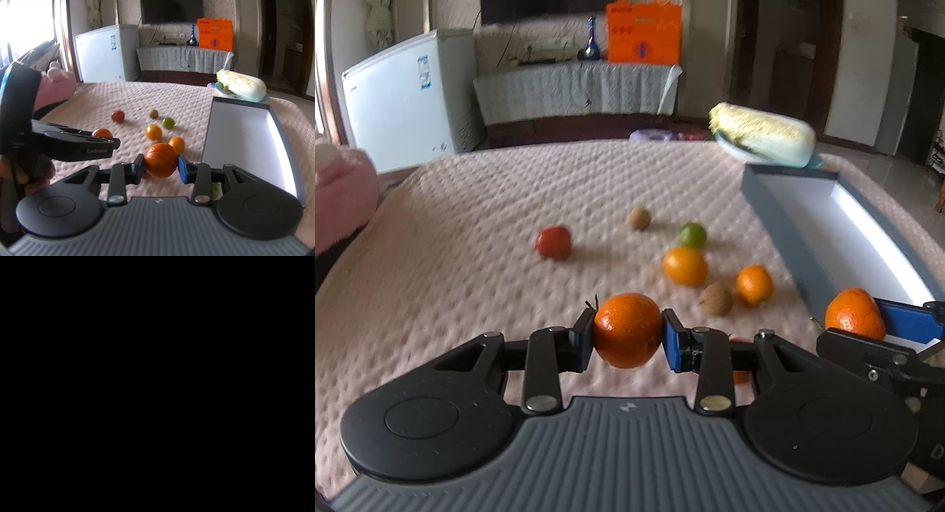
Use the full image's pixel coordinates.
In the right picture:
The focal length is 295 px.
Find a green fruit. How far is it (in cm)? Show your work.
Position in the image: (691, 235)
Edges: (679, 232), (706, 238)
Apparent size = √((706 − 679)² + (238 − 232)²) = 28 px
Actual size ≈ 2.7 cm
Depth = focal length × actual size / apparent size = 295 × 2.7 / 28 = 28.4 cm
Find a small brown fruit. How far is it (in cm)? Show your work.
Position in the image: (639, 218)
Edges: (630, 228), (647, 210)
Apparent size = √((647 − 630)² + (228 − 210)²) = 25 px
Actual size ≈ 2.6 cm
Depth = focal length × actual size / apparent size = 295 × 2.6 / 25 = 30.7 cm
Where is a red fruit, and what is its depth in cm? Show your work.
Position in the image: (553, 242)
Edges: (535, 243), (572, 243)
Apparent size = 572 − 535 = 37 px
Actual size ≈ 3.4 cm
Depth = focal length × actual size / apparent size = 295 × 3.4 / 37 = 27.1 cm
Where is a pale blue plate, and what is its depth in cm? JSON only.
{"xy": [732, 151], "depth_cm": 43.0}
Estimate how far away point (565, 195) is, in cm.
36.0
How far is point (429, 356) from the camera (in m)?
0.180
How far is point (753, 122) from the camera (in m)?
0.439
